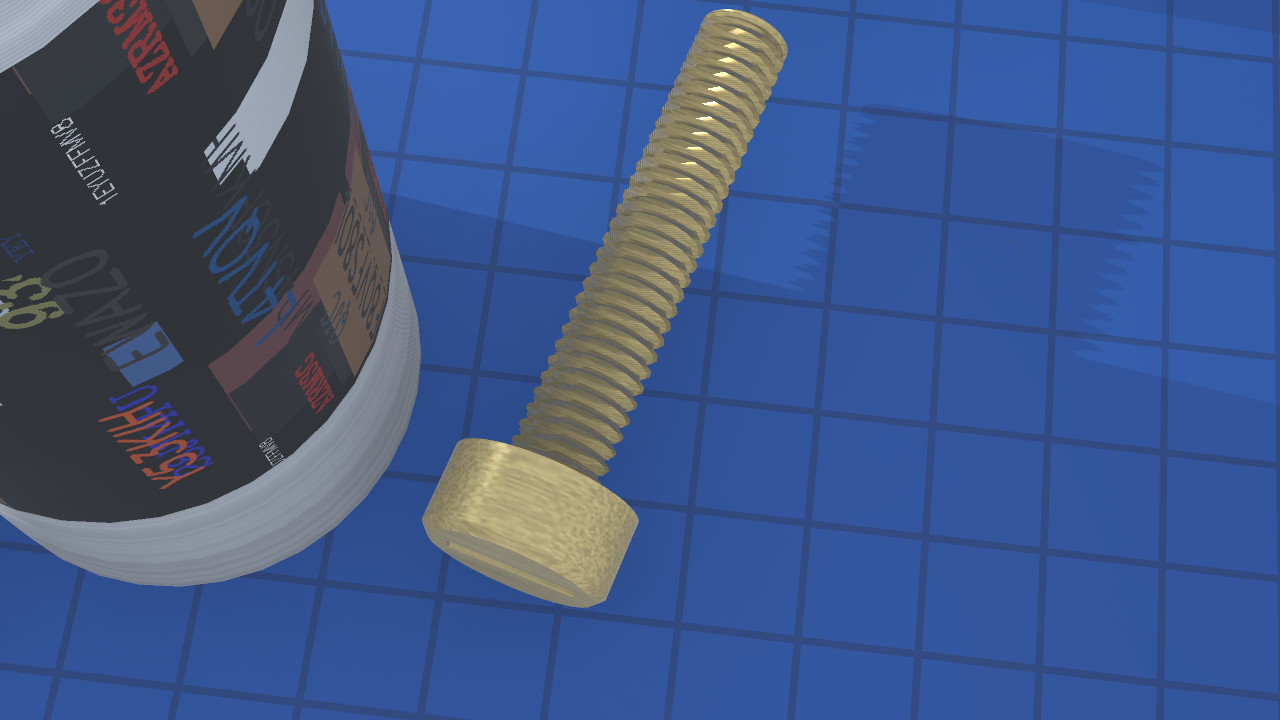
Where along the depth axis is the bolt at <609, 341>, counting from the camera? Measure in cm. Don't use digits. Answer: twenty-seven centimetres
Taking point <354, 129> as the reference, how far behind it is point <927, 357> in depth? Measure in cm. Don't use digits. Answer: seven centimetres
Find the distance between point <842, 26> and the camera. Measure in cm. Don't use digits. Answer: thirty-one centimetres
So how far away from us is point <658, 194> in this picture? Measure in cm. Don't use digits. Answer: twenty-eight centimetres
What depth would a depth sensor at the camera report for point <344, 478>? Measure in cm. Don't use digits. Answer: twenty-six centimetres
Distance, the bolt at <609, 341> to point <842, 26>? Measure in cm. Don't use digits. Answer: eight centimetres
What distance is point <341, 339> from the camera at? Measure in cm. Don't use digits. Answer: twenty-three centimetres
